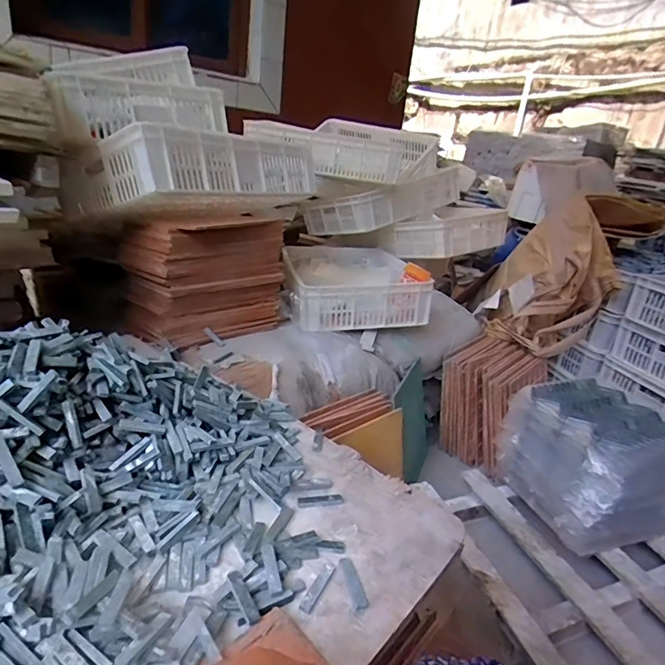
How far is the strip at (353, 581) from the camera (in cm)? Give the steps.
Endpoints: (343, 557), (362, 610)
Actual size ≈ 6.6 cm
Size in the image = √((362 − 343)² + (610 − 557)²) = 56 px
Focal length ≈ 460 px
Depth = focal length × actual size / size in the image = 460 × 6.6 / 56 = 54.2 cm
